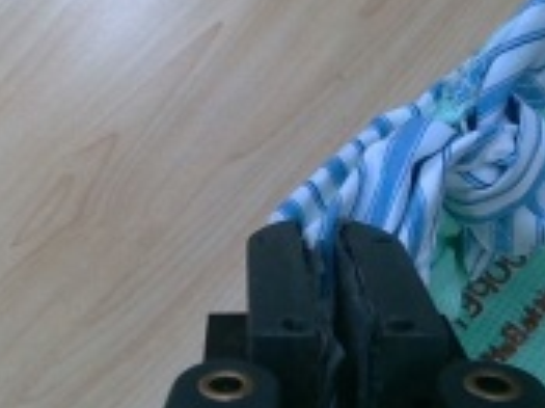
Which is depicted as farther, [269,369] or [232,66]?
[232,66]

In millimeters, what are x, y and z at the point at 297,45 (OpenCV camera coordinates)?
(10, -68, 294)

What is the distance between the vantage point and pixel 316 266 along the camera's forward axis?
101 mm

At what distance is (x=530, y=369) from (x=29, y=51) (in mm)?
248

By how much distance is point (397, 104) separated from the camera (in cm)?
27.2

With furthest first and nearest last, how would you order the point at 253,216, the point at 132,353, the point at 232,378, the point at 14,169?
the point at 14,169 → the point at 253,216 → the point at 132,353 → the point at 232,378

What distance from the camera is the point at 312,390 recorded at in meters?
0.078

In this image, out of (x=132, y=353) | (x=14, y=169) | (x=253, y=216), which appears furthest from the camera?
(x=14, y=169)

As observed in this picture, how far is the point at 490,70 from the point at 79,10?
24.6 centimetres

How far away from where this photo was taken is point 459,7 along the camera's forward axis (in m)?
0.296

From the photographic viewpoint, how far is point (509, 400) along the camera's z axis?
6.8 cm

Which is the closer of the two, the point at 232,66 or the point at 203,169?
the point at 203,169

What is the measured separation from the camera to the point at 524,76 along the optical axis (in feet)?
0.411

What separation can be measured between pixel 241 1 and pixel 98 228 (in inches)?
4.97

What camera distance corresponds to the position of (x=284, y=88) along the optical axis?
0.283 metres

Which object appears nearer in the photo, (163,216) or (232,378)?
(232,378)

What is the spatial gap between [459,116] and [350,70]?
0.169 m

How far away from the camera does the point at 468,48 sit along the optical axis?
0.284 metres

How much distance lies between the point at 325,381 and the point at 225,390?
16mm

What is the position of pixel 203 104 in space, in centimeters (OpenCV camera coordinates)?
(-2.9, -4.1, 28.3)

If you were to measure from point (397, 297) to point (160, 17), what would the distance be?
10.17 inches

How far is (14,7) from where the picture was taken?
32.6 cm

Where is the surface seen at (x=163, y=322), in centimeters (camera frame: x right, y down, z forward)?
(-3.8, 4.2, 23.4)
